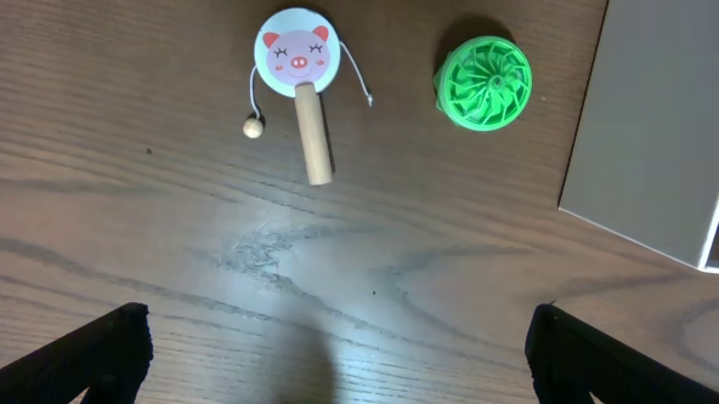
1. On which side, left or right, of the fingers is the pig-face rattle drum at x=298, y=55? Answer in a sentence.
With the gripper as reference, the pig-face rattle drum at x=298, y=55 sits to the left.
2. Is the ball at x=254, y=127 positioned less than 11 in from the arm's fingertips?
Yes
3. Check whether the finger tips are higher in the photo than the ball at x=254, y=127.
No.
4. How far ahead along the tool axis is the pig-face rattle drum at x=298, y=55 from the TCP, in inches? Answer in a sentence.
In the gripper's forward direction, the gap from the tips to the pig-face rattle drum at x=298, y=55 measures 7 in.
